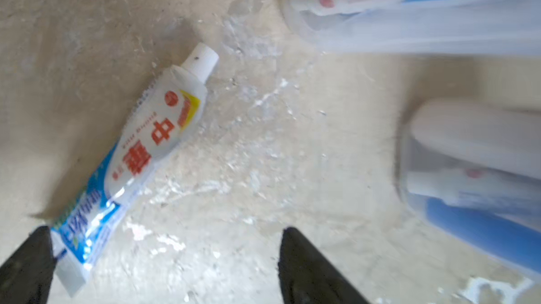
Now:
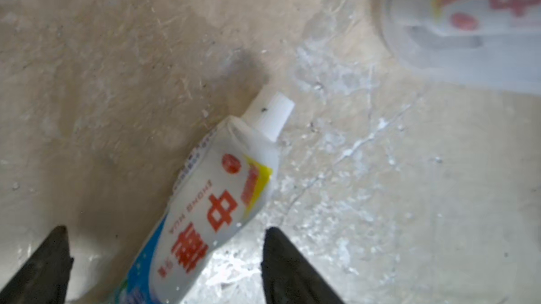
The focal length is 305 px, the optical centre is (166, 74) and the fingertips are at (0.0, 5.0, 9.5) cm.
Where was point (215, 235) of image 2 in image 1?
[157, 148]
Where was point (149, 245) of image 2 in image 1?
[105, 159]
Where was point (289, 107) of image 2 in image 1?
[215, 57]
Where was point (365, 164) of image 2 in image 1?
[271, 112]
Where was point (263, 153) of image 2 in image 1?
[194, 88]
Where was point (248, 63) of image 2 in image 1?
[188, 29]
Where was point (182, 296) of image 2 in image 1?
[129, 199]
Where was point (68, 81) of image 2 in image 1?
[45, 30]
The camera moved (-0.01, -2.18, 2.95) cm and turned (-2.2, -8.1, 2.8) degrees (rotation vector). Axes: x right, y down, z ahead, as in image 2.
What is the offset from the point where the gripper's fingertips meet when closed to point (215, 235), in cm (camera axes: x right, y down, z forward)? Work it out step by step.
Match in image 1: (157, 148)
Lens distortion: small
With the camera's turn undone = (157, 148) rotated by (2.2, 8.1, -2.8) degrees = (203, 135)
Shift in y = 135 − 235 = -100 px
Pixels from centre = 135 − 74 = 61 px
Depth = (focal length × move down − pixels from centre × move ahead) ÷ shift = (305 × (-2.18) − 61 × 2.95) ÷ (-100) = (-664.9 − 179.95) ÷ (-100) = -844.85 ÷ (-100) = 8.4 cm
Right of the camera ≈ 1.4 cm
Down from the camera ≈ 4.2 cm
From the fingertips = (right, down, depth) − fingertips = (1.4, 4.2, 8.4) − (0.0, 5.0, 9.5) = (1.4, -0.8, -1.1) cm
Between the fingers? maybe
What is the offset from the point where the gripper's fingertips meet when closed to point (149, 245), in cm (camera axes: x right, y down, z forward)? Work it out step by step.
Match in image 1: (105, 159)
Lens distortion: small
With the camera's turn undone = (105, 159) rotated by (2.2, 8.1, -2.8) degrees = (153, 147)
Shift in y = 147 − 245 = -98 px
Pixels from centre = 147 − 74 = 73 px
Depth = (focal length × move down − pixels from centre × move ahead) ÷ shift = (305 × (-2.18) − 73 × 2.95) ÷ (-98) = (-664.9 − 215.35) ÷ (-98) = -880.25 ÷ (-98) = 9.0 cm
Right of the camera ≈ -0.5 cm
Down from the camera ≈ 4.7 cm
From the fingertips = (right, down, depth) − fingertips = (-0.5, 4.7, 9.0) − (0.0, 5.0, 9.5) = (-0.5, -0.3, -0.5) cm
Between the fingers? yes
